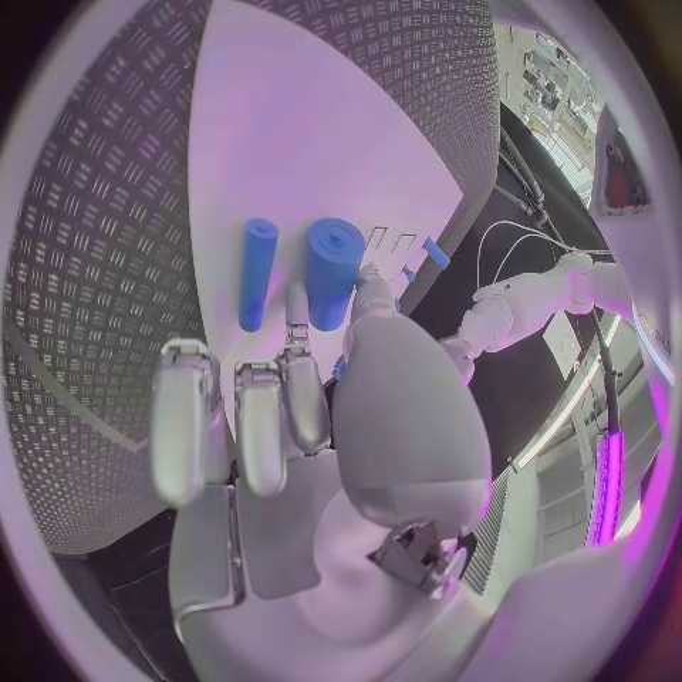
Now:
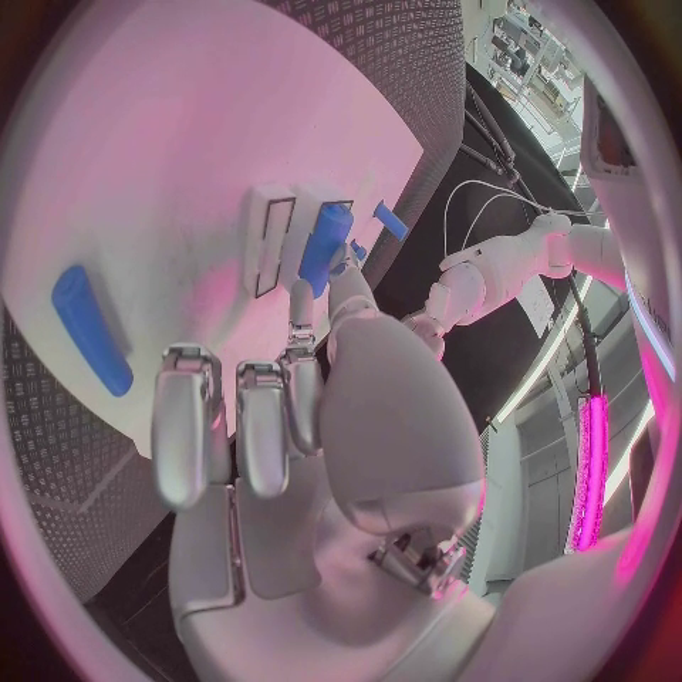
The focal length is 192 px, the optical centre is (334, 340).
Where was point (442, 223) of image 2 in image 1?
[475, 260]
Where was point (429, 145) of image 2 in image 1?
[466, 186]
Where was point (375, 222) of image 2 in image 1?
[421, 253]
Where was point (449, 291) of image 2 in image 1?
[480, 319]
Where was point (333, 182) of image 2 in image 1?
[401, 218]
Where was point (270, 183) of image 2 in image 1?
[370, 213]
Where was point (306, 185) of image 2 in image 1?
[388, 218]
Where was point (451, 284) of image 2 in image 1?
[482, 313]
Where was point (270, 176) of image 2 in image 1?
[371, 208]
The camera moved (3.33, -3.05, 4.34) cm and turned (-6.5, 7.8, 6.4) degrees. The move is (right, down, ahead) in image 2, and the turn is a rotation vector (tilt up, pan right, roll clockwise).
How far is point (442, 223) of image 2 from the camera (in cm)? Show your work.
Match in image 1: (475, 260)
Lens distortion: too large to triangulate
Depth by eye ≈ 62.4 cm
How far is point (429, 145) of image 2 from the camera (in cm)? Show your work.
Match in image 1: (466, 186)
Lens distortion: too large to triangulate
Depth by eye ≈ 22.8 cm
